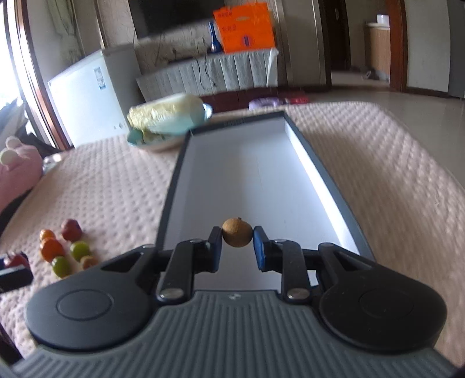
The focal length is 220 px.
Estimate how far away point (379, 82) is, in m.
2.110
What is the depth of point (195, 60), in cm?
150.4
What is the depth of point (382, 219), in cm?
19.2
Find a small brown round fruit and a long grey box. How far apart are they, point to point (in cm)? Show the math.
Small brown round fruit: pixel (237, 236), depth ≈ 12.4 cm
Long grey box: pixel (232, 174), depth ≈ 29.9 cm
Offset across the image ≈ 4.0 cm
Depth offset = 29.9 - 12.4 = 17.5 cm
Straight-line distance = √(offset across the image² + depth offset²) = √(4.0² + 17.5²) = 18.0 cm
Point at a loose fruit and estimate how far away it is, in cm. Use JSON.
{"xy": [60, 251], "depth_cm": 21.8}
